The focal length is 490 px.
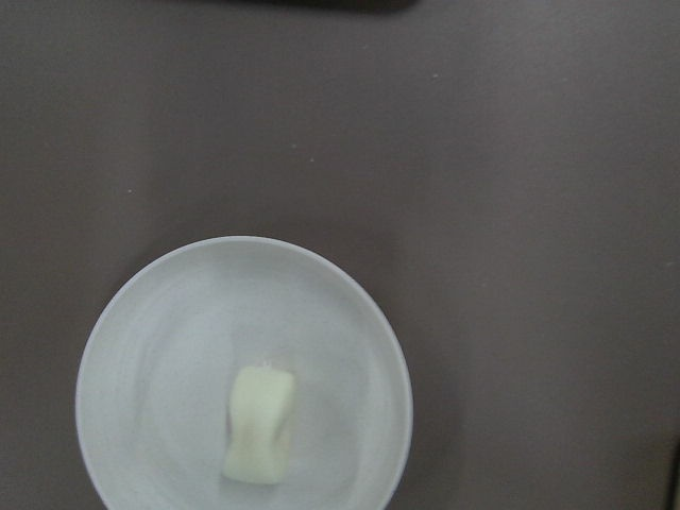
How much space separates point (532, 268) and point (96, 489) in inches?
11.28

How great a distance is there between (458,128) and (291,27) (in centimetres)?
11.9

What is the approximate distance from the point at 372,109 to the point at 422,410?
182 millimetres

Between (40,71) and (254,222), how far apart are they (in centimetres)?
17.5

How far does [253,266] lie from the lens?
29.6 cm

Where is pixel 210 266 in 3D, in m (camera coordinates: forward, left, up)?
(0.296, 0.078, -0.008)

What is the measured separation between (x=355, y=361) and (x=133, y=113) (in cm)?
21.0

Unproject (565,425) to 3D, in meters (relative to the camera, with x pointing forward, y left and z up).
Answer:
(0.283, -0.130, -0.099)

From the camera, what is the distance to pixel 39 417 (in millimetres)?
321

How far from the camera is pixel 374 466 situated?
285mm

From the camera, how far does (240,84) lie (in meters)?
0.305

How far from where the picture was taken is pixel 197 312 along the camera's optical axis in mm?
304

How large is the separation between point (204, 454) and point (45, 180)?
0.671ft

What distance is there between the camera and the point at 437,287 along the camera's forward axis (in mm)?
292

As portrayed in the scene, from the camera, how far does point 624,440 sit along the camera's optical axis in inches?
11.01

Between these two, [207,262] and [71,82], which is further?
[71,82]

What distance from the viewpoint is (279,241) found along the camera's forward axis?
10.95 inches

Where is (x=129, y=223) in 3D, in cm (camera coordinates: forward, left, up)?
(31.4, 13.6, 1.9)

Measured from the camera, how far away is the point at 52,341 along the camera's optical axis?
320 mm

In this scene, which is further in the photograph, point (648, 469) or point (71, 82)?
point (71, 82)

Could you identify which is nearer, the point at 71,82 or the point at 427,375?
the point at 427,375
